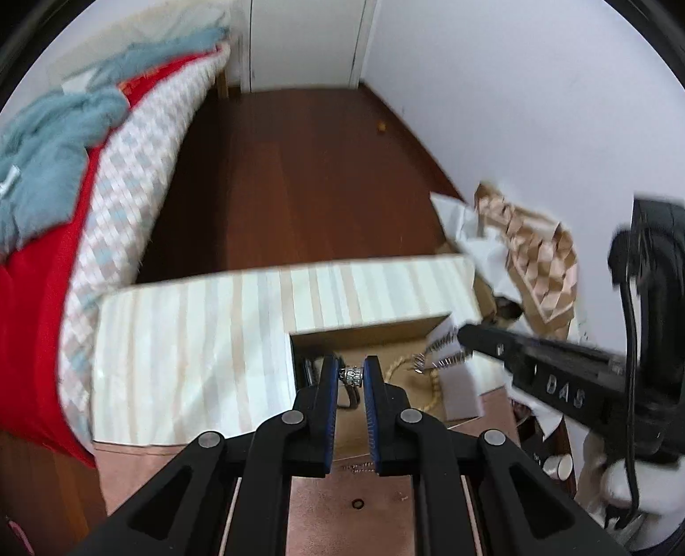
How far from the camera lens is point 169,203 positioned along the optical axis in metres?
0.971

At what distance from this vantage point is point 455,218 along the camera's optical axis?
2.708 feet

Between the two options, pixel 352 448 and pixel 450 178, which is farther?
pixel 450 178

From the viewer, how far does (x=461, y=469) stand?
0.188ft

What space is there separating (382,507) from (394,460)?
0.263 meters

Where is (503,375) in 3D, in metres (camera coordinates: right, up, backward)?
(0.230, -0.136, -0.320)

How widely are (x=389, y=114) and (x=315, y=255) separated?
49.29 inches

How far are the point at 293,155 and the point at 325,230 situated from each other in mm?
518

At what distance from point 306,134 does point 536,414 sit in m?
1.602

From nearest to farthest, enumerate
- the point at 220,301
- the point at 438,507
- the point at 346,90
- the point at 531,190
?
the point at 438,507, the point at 220,301, the point at 531,190, the point at 346,90

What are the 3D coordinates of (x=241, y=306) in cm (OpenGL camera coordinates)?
(-12.6, -3.5, -32.1)

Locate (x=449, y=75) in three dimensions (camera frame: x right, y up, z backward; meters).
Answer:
(0.482, 0.943, -0.919)

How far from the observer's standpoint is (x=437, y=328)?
1.003ft

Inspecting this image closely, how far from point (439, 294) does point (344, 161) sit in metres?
1.067

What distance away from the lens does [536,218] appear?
701 mm

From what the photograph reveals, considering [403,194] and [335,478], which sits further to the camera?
[403,194]

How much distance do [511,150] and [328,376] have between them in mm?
1024

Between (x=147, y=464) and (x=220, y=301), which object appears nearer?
(x=147, y=464)

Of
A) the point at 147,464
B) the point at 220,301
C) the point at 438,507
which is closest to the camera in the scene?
the point at 438,507

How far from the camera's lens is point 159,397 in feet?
0.810

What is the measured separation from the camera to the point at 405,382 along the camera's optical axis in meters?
0.301

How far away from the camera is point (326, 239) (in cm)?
97.4

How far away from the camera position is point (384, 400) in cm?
8.4
